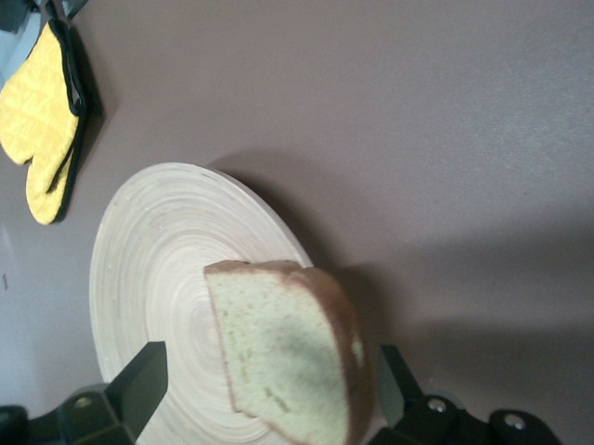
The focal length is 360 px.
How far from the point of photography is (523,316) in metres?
0.185

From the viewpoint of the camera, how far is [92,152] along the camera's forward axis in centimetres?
43.7

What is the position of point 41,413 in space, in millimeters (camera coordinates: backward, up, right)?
(-641, -340, -464)

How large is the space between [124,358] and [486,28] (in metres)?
0.412

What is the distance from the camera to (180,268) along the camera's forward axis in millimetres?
329

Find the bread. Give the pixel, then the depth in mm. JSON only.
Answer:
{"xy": [278, 334], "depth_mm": 216}

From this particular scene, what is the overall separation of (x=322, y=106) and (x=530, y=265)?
0.513 feet

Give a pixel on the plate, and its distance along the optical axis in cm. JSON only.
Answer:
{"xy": [158, 250], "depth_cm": 33.6}

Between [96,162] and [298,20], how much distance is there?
315 mm

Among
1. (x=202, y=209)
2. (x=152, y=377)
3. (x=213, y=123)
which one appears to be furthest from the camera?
(x=213, y=123)

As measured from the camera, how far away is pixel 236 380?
0.268m

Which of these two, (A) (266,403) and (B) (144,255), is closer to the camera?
(A) (266,403)

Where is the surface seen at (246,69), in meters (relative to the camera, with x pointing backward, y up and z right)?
(-0.280, 0.121, -0.041)

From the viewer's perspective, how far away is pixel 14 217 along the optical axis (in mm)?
625

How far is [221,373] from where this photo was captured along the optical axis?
316mm

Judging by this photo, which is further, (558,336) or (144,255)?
(144,255)

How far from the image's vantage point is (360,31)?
222 millimetres

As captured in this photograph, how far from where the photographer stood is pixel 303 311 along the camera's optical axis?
0.632 ft

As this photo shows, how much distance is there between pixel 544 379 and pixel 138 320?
34.5cm
